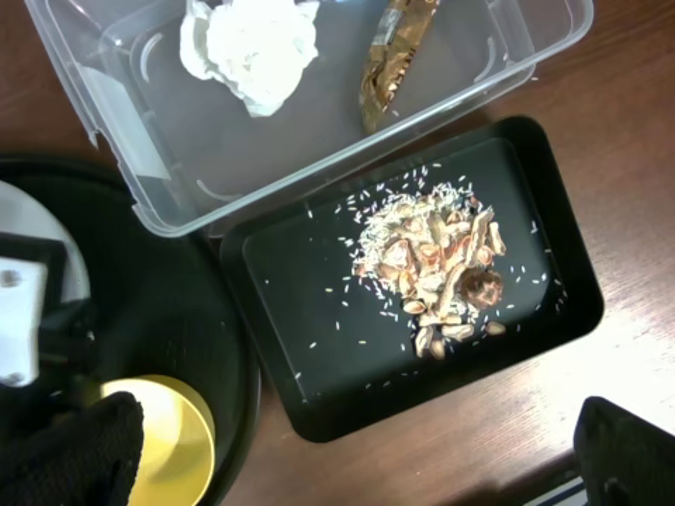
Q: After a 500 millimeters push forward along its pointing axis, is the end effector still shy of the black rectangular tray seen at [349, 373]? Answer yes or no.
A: no
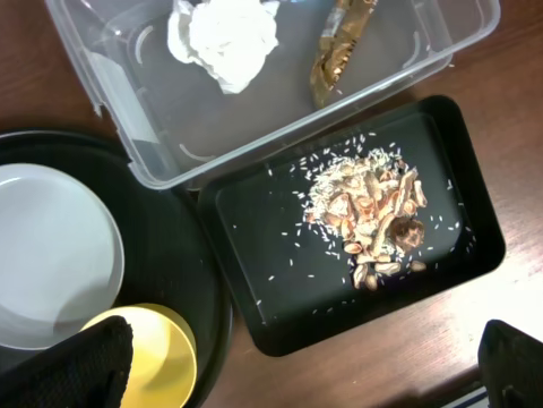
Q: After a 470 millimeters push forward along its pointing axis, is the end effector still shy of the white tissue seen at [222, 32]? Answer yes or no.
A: no
